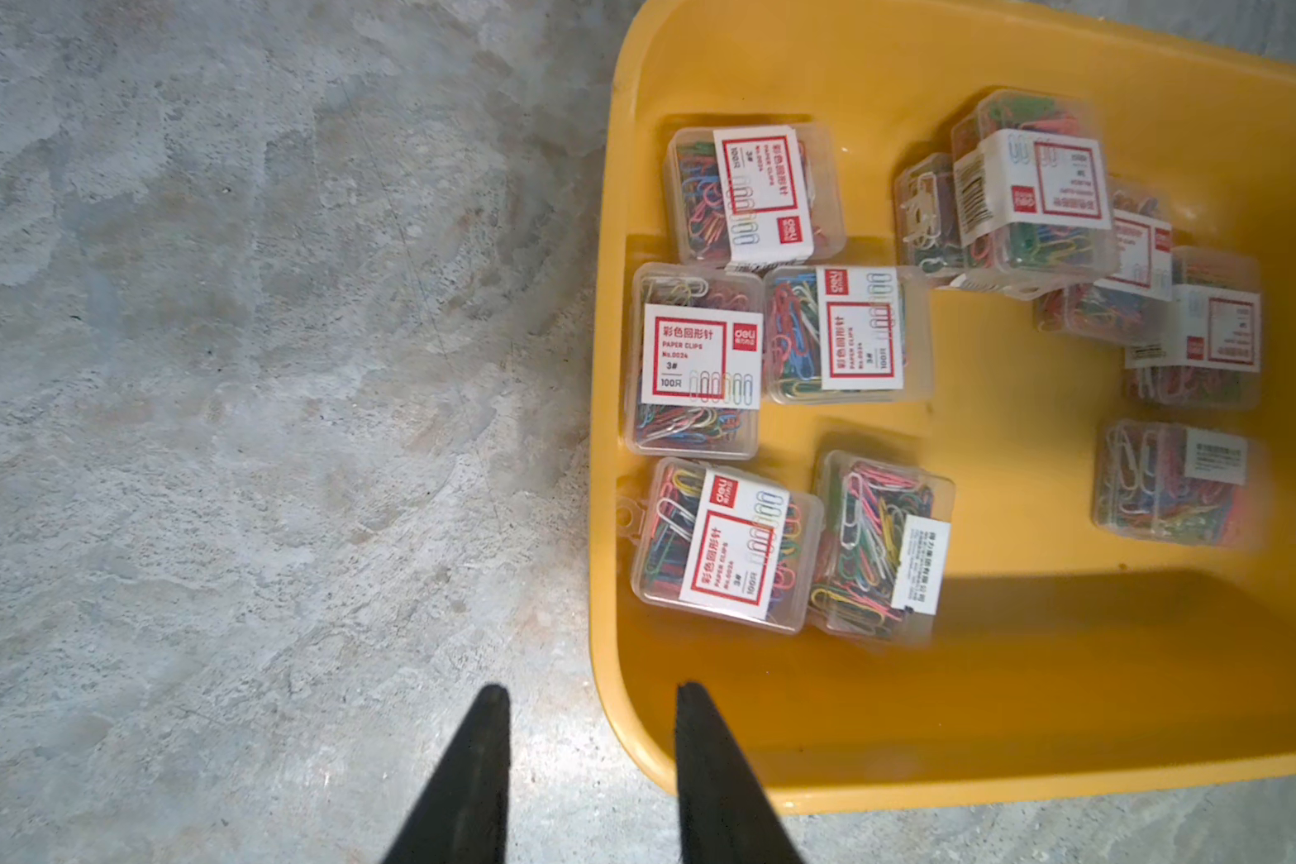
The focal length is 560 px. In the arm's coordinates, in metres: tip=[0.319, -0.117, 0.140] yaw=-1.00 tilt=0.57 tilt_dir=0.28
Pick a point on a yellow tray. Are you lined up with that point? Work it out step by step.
Yellow tray: at (1122, 665)
Spot straight below the gripper: (533, 549)
Gap right in the picture ~ 0.265 m
Gap up in the picture ~ -0.056 m
Picture right, in the arm's axes = (cos(yaw), sin(yaw)) = (cos(-1.00), sin(-1.00)) = (0.540, -0.841)
Picture up, in the arm's axes = (-sin(yaw), cos(yaw)) = (0.841, 0.540)
Move = gap right * picture right + gap up * picture up = 0.265 * (0.540, -0.841) + (-0.056) * (0.841, 0.540) = (0.096, -0.253) m
Target = tip + move = (0.319, -0.117) + (0.096, -0.253) = (0.415, -0.370) m
Distance to move = sqrt(0.096**2 + (-0.253)**2) = 0.271 m
Lined up (within 0.02 m)? 0.271 >= 0.02, so no
